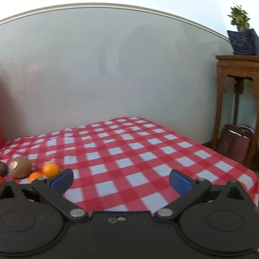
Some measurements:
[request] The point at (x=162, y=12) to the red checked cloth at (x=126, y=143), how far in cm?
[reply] 70
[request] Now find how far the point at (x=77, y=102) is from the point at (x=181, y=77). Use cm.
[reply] 54
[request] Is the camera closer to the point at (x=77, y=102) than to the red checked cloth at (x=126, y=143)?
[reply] Nope
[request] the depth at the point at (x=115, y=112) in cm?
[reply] 64
